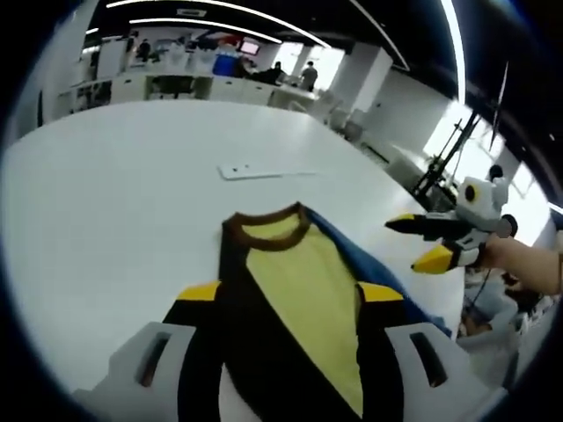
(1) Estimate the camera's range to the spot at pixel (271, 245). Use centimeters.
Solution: Looks like 25.5cm.
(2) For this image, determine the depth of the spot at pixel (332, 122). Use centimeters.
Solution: Depth: 319.4cm.
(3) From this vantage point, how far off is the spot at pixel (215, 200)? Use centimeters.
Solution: Roughly 28.8cm from the viewpoint.
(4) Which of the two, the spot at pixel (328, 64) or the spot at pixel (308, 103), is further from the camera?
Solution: I'd go with the spot at pixel (328, 64).
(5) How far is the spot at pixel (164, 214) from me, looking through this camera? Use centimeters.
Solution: Depth: 22.5cm.
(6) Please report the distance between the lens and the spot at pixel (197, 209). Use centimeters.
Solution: Somewhere near 25.8cm.
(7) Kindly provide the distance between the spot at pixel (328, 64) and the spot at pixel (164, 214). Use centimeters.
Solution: Around 669.6cm, point to point.
